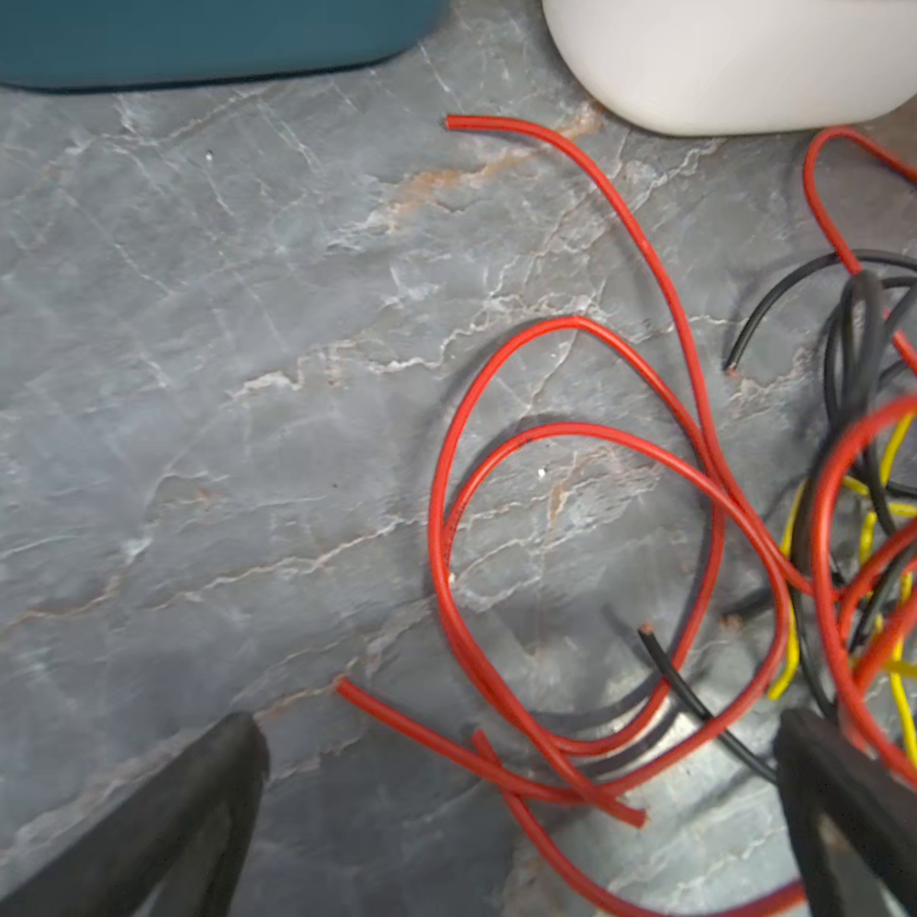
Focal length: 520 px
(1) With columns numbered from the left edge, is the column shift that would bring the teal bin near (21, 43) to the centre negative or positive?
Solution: positive
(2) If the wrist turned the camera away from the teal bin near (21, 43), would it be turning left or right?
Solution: right
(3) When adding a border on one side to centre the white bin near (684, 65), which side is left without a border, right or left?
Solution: left
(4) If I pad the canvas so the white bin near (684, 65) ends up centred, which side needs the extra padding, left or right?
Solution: right
